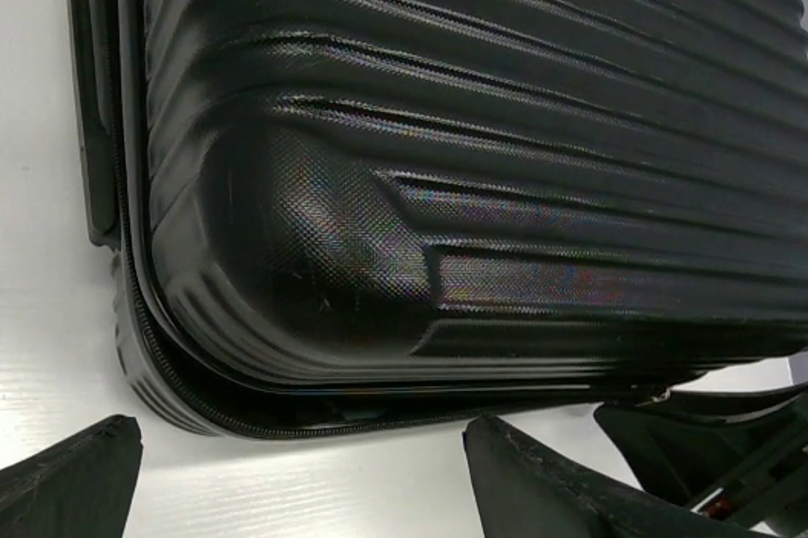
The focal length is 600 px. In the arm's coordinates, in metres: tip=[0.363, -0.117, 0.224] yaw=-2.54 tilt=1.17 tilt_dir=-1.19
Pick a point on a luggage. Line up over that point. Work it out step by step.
Luggage: pixel (388, 204)
Spot straight below the gripper: (142, 465)
Error right in the picture ≈ 0.028 m
Error up in the picture ≈ 0.065 m
Picture right, in the arm's axes = (cos(yaw), sin(yaw)) = (cos(-2.54), sin(-2.54)) = (-0.824, -0.566)
Picture up, in the arm's axes = (-sin(yaw), cos(yaw)) = (0.566, -0.824)
Move = error right × picture right + error up × picture up = 0.028 × (-0.824, -0.566) + 0.065 × (0.566, -0.824) = (0.014, -0.069) m
Target = tip + move = (0.363, -0.117) + (0.014, -0.069) = (0.377, -0.186) m
Distance to move = √(0.014² + (-0.069)²) = 0.070 m
Lined up to begin with (within 0.02 m)? 0.070 ≥ 0.02, so no
